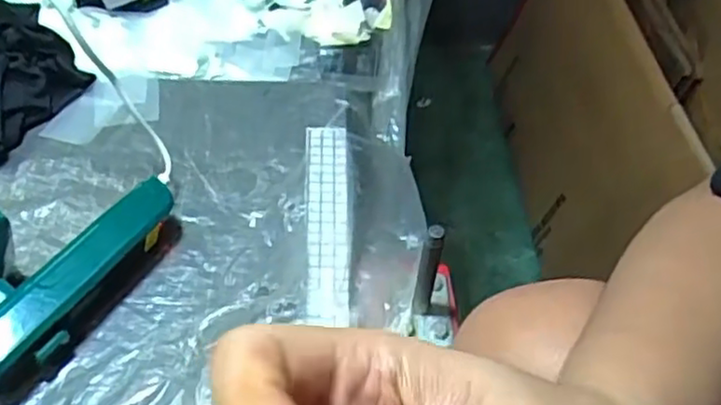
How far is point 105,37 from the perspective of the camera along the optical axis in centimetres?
63.1

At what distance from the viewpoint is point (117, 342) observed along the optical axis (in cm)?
42.7

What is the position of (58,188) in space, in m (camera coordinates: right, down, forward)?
(-0.229, -0.011, 0.509)

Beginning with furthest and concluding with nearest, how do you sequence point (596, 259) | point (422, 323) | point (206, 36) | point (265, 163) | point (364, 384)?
1. point (596, 259)
2. point (206, 36)
3. point (265, 163)
4. point (422, 323)
5. point (364, 384)

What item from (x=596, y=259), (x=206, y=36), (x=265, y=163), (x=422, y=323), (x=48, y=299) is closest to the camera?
(x=48, y=299)

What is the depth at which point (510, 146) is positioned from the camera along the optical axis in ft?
5.84

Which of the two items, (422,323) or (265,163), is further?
(265,163)

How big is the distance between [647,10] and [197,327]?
4.387 ft

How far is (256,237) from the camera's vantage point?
48.5cm

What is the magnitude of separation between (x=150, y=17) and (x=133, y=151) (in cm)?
16.5

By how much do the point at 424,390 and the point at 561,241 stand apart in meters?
1.37

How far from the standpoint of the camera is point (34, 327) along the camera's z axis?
387 mm

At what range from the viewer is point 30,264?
463 mm

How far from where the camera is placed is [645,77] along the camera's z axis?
1.56 metres

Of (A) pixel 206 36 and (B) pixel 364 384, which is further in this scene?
(A) pixel 206 36

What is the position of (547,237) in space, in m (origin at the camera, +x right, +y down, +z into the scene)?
(0.387, 0.072, 1.495)

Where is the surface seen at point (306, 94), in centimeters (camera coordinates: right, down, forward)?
(-4.7, -9.3, 59.6)

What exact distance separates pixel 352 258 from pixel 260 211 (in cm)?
7.6

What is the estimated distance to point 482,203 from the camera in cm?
170.5

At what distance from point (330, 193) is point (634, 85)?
1.24 metres

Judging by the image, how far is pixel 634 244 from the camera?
1.187 ft

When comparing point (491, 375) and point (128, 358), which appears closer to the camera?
point (491, 375)

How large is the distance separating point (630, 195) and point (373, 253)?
127.6cm
